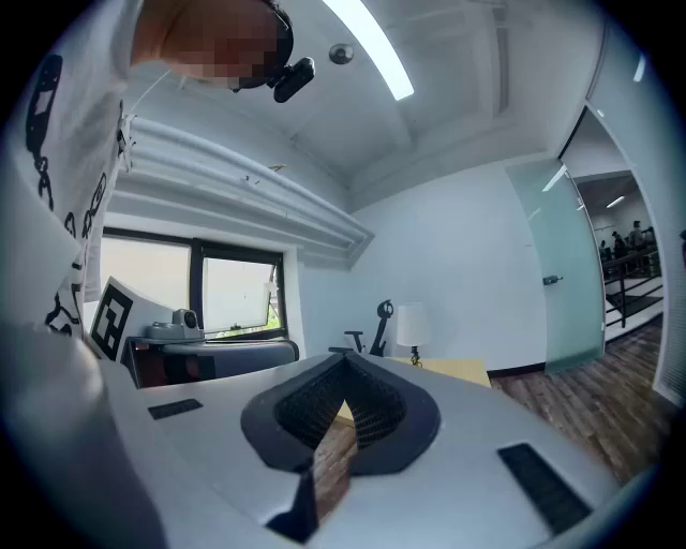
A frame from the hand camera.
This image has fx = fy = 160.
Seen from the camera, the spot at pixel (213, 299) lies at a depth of 135cm.
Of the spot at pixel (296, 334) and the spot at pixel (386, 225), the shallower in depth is the spot at pixel (296, 334).
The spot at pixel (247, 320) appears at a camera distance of 163cm.
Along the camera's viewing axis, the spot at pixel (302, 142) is 189cm out.
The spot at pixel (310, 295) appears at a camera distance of 180cm.
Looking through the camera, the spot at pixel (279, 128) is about 158cm away.
